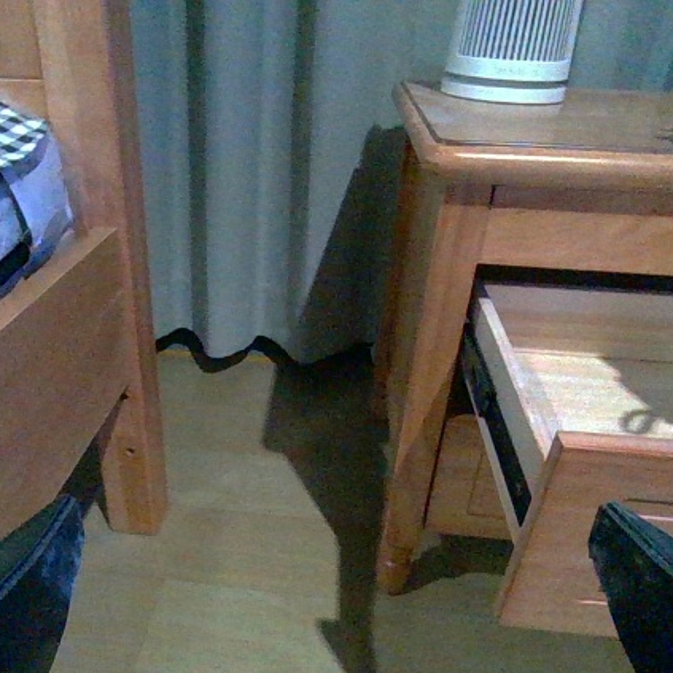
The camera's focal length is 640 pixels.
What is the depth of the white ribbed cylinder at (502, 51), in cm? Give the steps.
Real size ~ 11.9 cm
Endpoints: (449, 51), (571, 51)
Size in pixels = 571 - 449 = 122 px
Depth = focal length * real size / size in pixels = 640 * 11.9 / 122 = 62.4 cm
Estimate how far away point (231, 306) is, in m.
1.065
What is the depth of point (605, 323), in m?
0.494
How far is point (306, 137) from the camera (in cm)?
90.0
